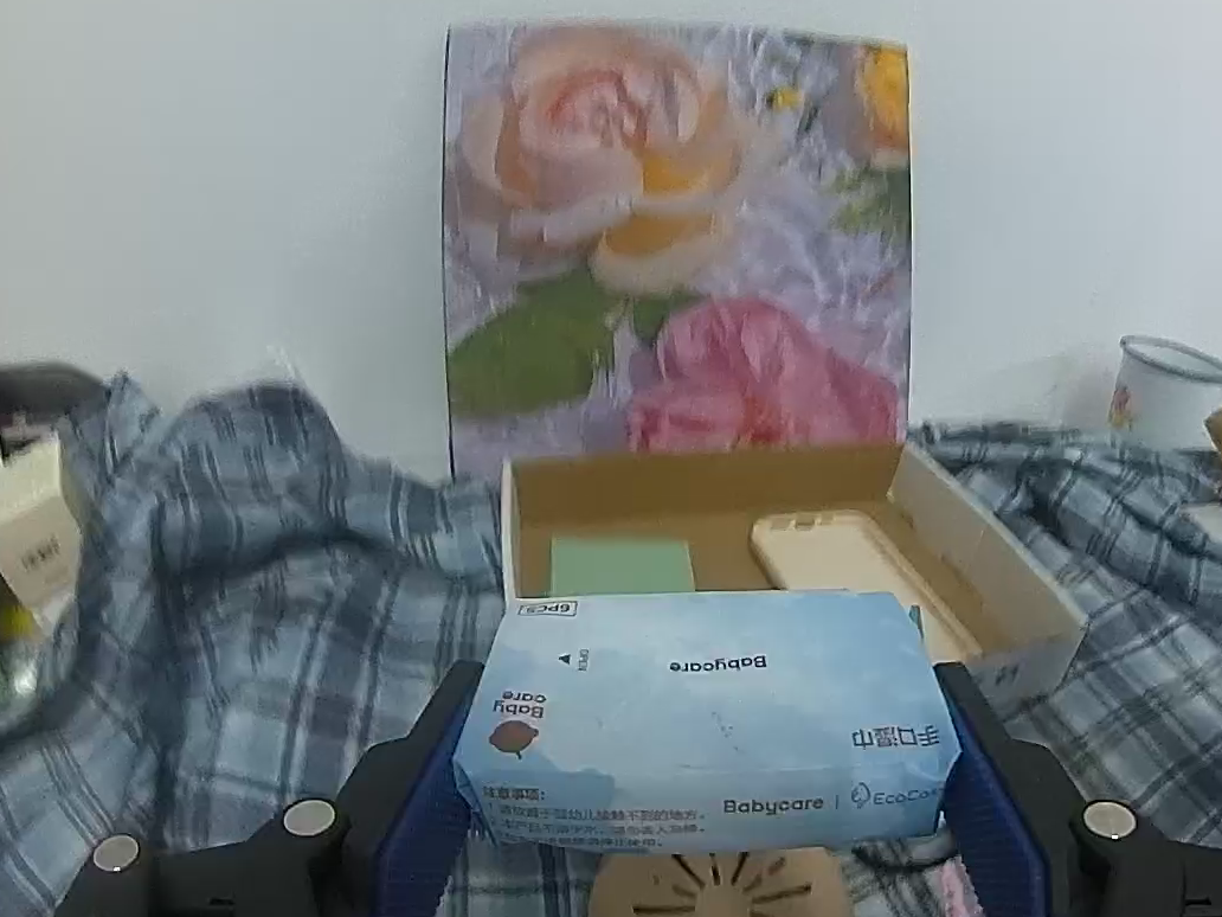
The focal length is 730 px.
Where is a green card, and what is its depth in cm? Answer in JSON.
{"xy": [587, 566], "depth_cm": 34.4}
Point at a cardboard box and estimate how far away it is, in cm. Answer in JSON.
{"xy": [706, 501], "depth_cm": 40.9}
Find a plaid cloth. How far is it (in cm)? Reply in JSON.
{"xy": [278, 598], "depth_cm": 30.6}
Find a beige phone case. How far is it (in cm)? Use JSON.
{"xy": [811, 550], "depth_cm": 38.5}
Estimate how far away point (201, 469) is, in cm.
30.2
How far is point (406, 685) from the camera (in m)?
0.284
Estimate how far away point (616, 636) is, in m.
0.111
